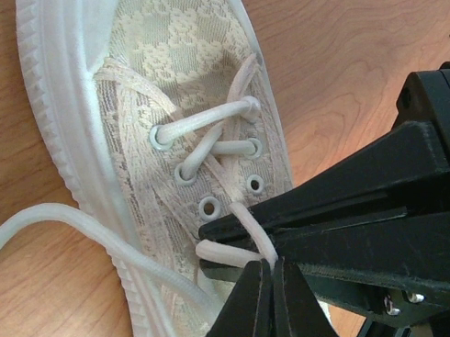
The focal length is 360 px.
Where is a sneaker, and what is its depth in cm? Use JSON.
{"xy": [148, 84], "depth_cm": 12.0}
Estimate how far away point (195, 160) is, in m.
0.13
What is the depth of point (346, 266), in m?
0.09
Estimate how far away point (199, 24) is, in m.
0.15
